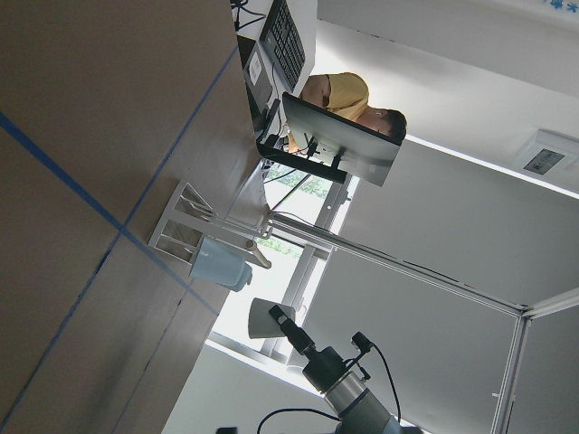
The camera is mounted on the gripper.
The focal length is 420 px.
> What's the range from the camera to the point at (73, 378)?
0.66m
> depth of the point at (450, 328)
2.54m
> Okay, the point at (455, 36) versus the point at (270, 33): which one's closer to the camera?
The point at (270, 33)
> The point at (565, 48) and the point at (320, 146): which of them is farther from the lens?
The point at (565, 48)
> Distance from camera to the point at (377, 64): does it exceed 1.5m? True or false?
True
